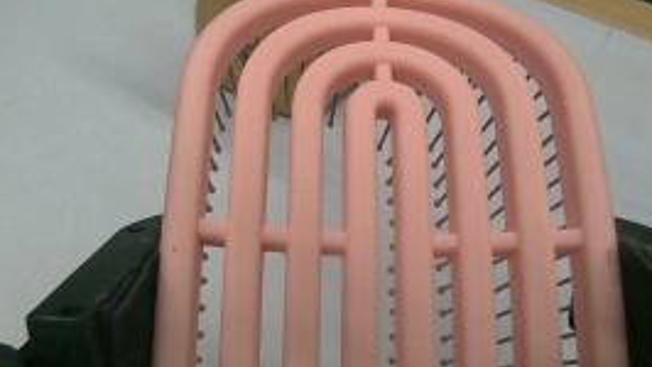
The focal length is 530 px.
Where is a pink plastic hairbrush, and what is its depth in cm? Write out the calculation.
Location: (368, 336)
Edges: (163, 253), (614, 253)
Size in the image = 614 - 163 = 451 px
Actual size ~ 6.8 cm
Depth = focal length * actual size / size in the image = 530 * 6.8 / 451 = 8.0 cm
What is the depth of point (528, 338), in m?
0.077
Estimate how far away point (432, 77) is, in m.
0.092
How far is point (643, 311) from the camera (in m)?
0.075
